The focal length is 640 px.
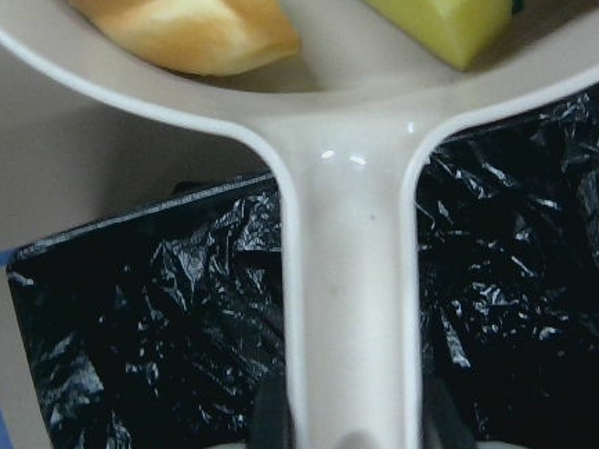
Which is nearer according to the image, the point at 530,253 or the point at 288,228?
the point at 288,228

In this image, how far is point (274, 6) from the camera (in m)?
0.20

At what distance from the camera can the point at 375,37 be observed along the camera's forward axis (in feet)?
0.70

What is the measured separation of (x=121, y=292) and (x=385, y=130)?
0.779ft

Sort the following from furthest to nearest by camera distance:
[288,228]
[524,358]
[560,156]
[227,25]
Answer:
[524,358] > [560,156] > [227,25] > [288,228]

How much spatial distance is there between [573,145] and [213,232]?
0.20 metres

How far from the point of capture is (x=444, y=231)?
38.2 cm

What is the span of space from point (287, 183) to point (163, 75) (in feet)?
0.24

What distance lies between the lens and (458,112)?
0.16m

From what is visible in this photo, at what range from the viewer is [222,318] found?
14.62 inches

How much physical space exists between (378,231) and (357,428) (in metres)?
0.05

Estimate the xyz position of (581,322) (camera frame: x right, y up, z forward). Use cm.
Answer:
(15.0, -5.2, 34.4)

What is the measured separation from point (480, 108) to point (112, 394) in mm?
261

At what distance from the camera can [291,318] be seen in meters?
0.15

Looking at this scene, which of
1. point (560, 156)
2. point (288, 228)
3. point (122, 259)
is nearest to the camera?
point (288, 228)

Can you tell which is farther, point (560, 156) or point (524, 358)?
point (524, 358)

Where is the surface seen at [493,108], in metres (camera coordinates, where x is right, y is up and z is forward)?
(0.048, 0.029, 0.158)

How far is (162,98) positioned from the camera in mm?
164

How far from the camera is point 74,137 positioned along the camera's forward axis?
41.9cm

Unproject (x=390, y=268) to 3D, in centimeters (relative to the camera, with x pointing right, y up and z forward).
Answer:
(2.1, -1.0, 15.2)

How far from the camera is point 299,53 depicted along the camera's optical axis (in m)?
0.21

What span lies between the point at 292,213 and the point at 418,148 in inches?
1.33

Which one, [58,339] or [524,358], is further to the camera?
[524,358]
